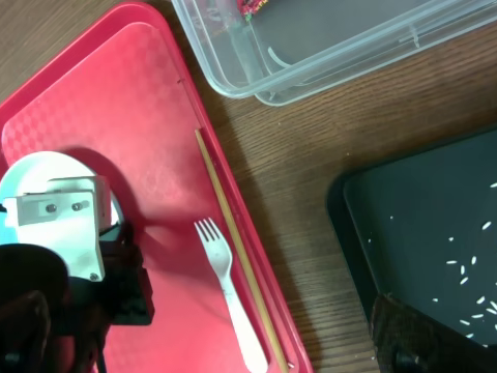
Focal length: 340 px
Relative to the white fork at [217, 250], tell me if the red tray at [107, 108] is right or left in the image. -> left
Would the gripper's fingertips be short of the white fork at [217, 250] after a 10 inches push forward? -> no
vertically in the picture, does the white fork at [217, 250] go down or up to reach the red tray at [107, 108]? -> up
